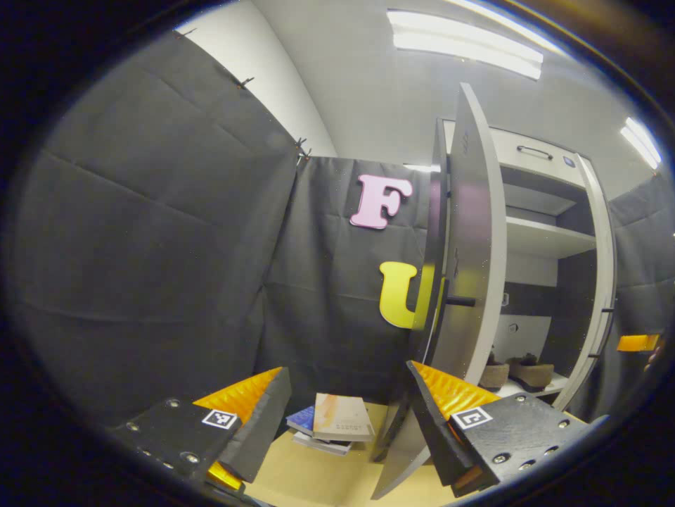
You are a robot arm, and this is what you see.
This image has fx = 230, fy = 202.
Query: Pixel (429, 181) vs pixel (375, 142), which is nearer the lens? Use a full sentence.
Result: Of pixel (429, 181) and pixel (375, 142), the lower depth value goes to pixel (429, 181).
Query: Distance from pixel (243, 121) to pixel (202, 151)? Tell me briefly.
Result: The distance of pixel (202, 151) from pixel (243, 121) is about 28.4 cm.
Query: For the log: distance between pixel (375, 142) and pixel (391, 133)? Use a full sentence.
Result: The real-world distance between pixel (375, 142) and pixel (391, 133) is approximately 25.2 cm.
